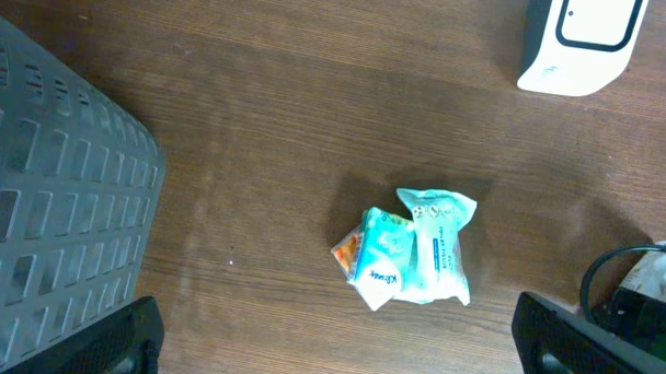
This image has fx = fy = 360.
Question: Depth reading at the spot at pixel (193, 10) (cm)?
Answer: approximately 41.1 centimeters

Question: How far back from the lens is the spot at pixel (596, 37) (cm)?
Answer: approximately 33.8 centimeters

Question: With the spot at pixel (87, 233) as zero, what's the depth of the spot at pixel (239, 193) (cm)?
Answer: approximately 13.2 centimeters

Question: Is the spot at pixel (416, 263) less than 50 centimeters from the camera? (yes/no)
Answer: yes

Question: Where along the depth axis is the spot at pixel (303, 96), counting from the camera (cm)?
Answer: approximately 40.2 centimeters

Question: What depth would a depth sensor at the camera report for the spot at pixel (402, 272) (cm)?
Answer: approximately 33.7 centimeters

